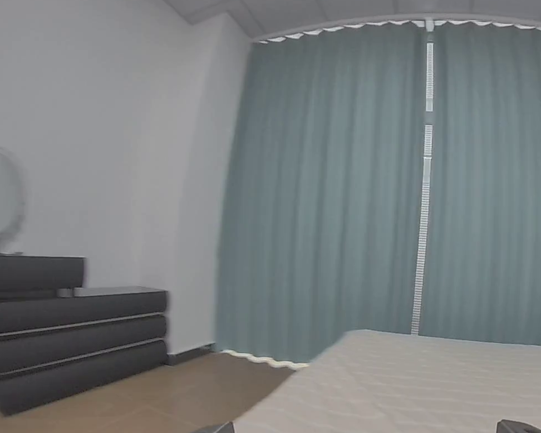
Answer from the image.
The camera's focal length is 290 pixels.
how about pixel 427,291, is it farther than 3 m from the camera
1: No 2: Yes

1

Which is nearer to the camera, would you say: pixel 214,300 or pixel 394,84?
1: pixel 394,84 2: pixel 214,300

1

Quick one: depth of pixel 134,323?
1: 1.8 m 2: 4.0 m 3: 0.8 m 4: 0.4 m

1

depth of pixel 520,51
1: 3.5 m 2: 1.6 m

2

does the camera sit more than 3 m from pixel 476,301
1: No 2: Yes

1

